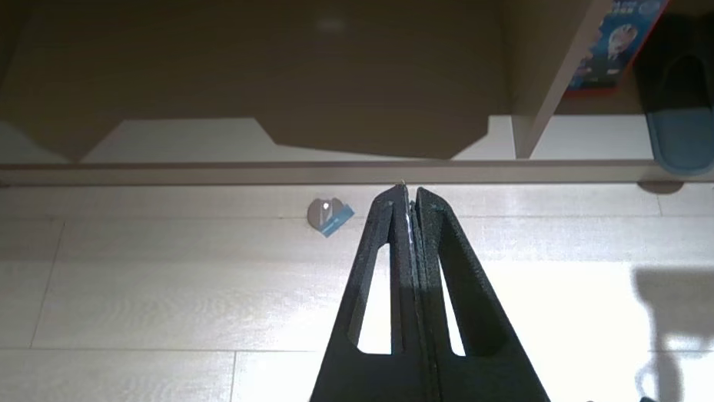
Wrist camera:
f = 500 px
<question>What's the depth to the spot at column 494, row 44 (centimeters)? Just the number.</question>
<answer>77.2</answer>
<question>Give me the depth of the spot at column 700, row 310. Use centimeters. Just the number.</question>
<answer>67.7</answer>
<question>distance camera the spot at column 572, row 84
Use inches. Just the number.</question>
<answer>27.8</answer>
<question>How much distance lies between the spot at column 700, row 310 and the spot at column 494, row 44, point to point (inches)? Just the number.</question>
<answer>18.8</answer>
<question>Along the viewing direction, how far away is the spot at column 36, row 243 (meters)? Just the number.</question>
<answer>0.759</answer>
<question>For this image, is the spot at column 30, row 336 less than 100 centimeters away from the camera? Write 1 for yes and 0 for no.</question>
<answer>1</answer>
